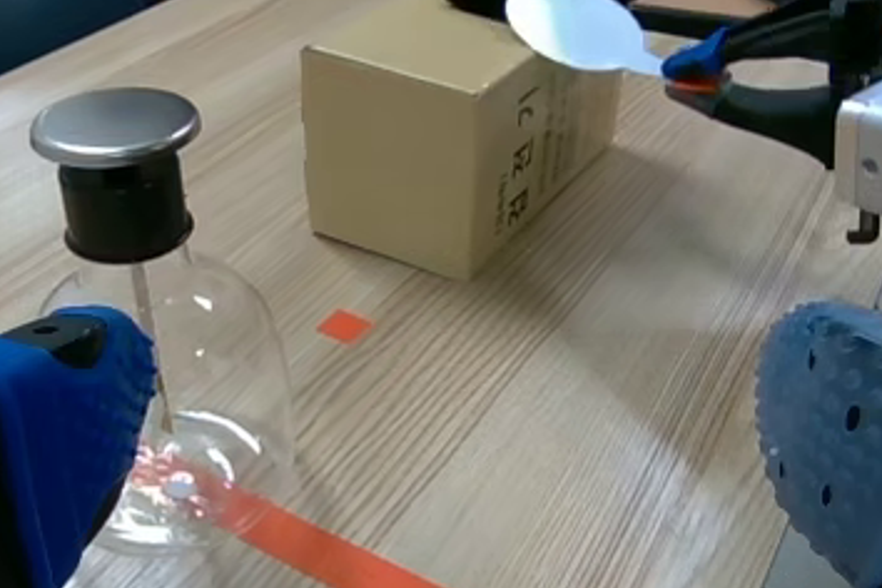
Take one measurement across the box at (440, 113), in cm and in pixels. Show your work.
Actual size ≈ 14.0 cm
Edges: (321, 233), (515, 39)
Size in pixels = sqrt((515 - 321)^2 + (233 - 39)^2) = 274 px
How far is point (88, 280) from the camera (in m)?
0.31
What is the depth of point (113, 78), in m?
0.70
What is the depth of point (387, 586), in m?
0.34
